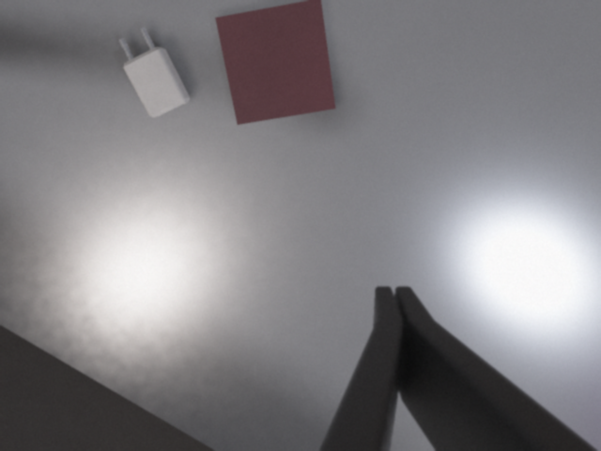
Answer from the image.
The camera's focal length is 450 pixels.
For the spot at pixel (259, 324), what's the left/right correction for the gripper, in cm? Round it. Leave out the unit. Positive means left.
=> 7
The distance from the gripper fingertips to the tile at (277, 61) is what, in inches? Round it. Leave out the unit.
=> 11
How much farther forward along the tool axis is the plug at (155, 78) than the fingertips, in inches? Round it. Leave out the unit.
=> 10
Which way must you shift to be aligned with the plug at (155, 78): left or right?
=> left
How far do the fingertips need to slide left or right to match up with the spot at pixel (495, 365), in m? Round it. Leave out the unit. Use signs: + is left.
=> -0.17
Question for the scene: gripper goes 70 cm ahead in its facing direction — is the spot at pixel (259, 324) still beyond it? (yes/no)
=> No.
